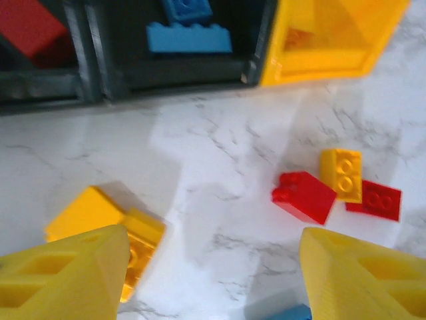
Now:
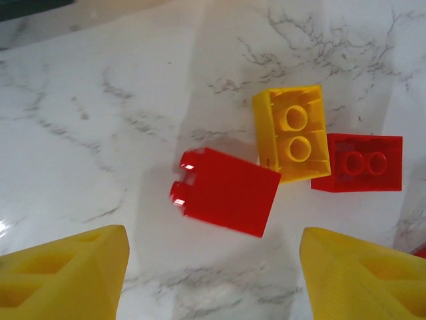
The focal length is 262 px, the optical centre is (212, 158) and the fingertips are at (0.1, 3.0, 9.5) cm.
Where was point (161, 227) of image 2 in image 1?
[261, 213]
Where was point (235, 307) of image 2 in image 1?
[291, 275]
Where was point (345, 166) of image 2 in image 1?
[368, 200]
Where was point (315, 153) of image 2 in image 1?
[354, 188]
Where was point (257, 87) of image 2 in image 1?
[323, 145]
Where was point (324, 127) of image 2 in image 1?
[361, 175]
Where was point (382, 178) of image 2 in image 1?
[388, 211]
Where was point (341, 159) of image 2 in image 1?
[367, 195]
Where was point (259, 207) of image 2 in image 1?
[325, 209]
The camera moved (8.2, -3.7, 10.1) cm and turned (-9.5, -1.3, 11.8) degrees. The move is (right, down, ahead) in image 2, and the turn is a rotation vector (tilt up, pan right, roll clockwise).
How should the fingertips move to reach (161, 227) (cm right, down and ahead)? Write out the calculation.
Match in image 1: (261, 213)
Lens distortion: small
Without the rotation = (261, 213) rotated by (9.5, 1.3, -11.8) degrees = (272, 158)
Shift in x = 272 − 161 = 111 px
Pixels from centre = 272 − 212 = 60 px
Depth = (focal length × move right − pixels from centre × move ahead) ÷ shift = (262 × 8.2 − 60 × 10.1) ÷ 111 = (2148.4 − 606) ÷ 111 = 1542.4 ÷ 111 = 13.9 cm
Right of the camera = (x − centre x) × depth ÷ focal length = (161 − 212) × 13.9 ÷ 262 = -2.7 cm
Down from the camera = (y − centre y) × depth ÷ focal length = (227 − 158) × 13.9 ÷ 262 = 3.7 cm
From the fingertips = (right, down, depth) − fingertips = (-2.7, 3.7, 13.9) − (0.1, 3.0, 9.5) = (-2.8, 0.7, 4.4) cm
Between the fingers? no
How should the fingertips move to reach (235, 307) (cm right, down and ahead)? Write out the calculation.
Match in image 1: (291, 275)
Lens distortion: small
Without the rotation = (291, 275) rotated by (9.5, 1.3, -11.8) degrees = (310, 209)
Shift in y = 209 − 307 = -98 px
Pixels from centre = 209 − 158 = 51 px
Depth = (focal length × move down − pixels from centre × move ahead) ÷ shift = (262 × (-3.7) − 51 × 10.1) ÷ (-98) = (-969.4 − 515.1) ÷ (-98) = -1484.5 ÷ (-98) = 15.1 cm
Right of the camera = (x − centre x) × depth ÷ focal length = (235 − 212) × 15.1 ÷ 262 = 1.3 cm
Down from the camera = (y − centre y) × depth ÷ focal length = (307 − 158) × 15.1 ÷ 262 = 8.6 cm
From the fingertips = (right, down, depth) − fingertips = (1.3, 8.6, 15.1) − (0.1, 3.0, 9.5) = (1.2, 5.6, 5.6) cm
Between the fingers? no
